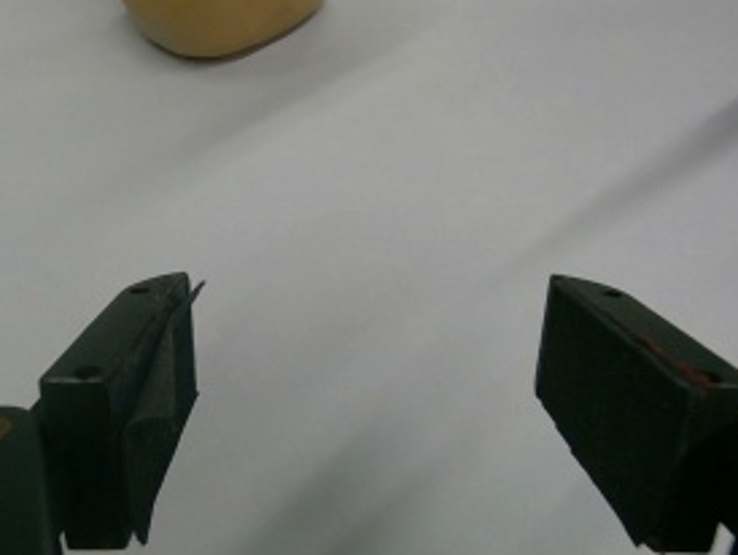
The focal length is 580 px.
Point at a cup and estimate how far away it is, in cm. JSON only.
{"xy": [216, 6], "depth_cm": 19.8}
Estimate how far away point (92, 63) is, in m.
0.218
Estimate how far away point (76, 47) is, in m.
0.223
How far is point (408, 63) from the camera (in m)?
0.222
